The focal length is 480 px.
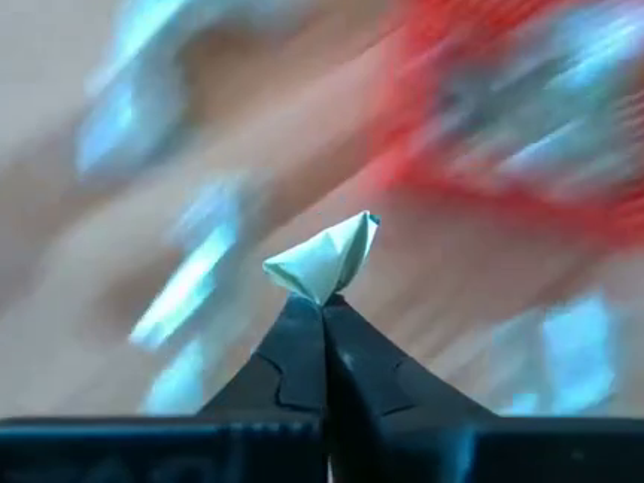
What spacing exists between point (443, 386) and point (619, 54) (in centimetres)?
20.5

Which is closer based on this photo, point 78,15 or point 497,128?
point 78,15

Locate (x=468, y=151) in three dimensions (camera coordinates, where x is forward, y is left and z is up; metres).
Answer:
(0.210, -0.061, 0.038)

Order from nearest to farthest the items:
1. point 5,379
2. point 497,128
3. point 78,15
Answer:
point 5,379 → point 78,15 → point 497,128

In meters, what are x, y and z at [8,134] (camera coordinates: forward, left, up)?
(0.163, 0.113, 0.038)

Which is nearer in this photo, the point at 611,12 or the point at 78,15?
the point at 78,15

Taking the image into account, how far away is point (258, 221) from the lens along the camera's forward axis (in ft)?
0.598

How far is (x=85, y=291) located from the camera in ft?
0.525

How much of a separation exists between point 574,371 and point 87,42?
0.780 feet

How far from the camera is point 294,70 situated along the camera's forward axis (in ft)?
0.669

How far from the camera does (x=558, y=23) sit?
21.2cm

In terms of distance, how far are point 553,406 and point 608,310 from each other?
0.052m

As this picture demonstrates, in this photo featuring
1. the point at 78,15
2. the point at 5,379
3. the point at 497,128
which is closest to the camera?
the point at 5,379

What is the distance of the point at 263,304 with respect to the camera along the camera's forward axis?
17.8 centimetres

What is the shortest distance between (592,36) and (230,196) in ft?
0.546

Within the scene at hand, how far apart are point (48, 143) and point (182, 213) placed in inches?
2.15

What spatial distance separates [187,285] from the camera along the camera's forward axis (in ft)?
0.550

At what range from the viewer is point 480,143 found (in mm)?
209

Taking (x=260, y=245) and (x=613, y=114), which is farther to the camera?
(x=613, y=114)

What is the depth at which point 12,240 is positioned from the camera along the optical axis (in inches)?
6.15

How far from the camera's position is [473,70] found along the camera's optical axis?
0.212 metres

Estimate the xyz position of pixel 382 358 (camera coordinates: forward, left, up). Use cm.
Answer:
(7.7, -0.9, -1.8)

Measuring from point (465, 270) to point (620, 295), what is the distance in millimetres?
78
